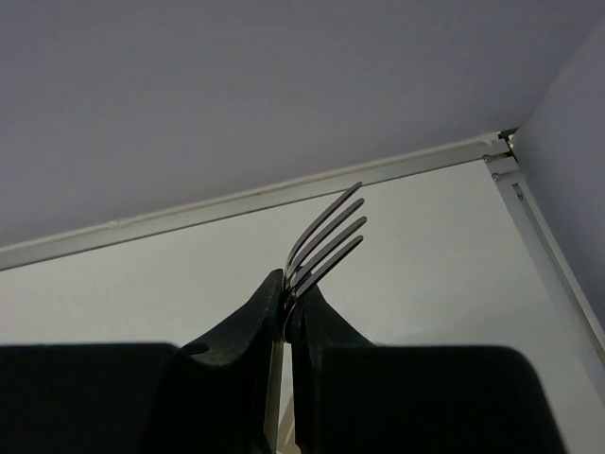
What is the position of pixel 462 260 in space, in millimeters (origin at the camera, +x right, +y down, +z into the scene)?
(186, 36, 438)

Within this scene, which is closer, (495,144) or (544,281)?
(544,281)

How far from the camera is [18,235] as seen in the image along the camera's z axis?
46.7cm

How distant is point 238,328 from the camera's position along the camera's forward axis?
0.088m

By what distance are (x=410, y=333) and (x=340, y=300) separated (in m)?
0.084

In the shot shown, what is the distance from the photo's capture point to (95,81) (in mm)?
297

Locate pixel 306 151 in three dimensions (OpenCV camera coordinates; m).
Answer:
(0.003, -0.094, 0.453)

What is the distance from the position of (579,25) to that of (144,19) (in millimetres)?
398

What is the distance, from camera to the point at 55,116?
0.318 m

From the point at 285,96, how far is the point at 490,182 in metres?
0.289

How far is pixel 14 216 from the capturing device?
42.9cm

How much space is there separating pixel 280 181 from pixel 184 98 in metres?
0.186

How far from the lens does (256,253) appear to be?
1.507 ft

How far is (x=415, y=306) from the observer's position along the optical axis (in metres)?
0.420

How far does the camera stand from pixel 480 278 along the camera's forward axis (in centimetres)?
42.8

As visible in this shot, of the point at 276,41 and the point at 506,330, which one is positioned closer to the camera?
the point at 276,41

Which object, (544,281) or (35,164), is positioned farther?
(544,281)
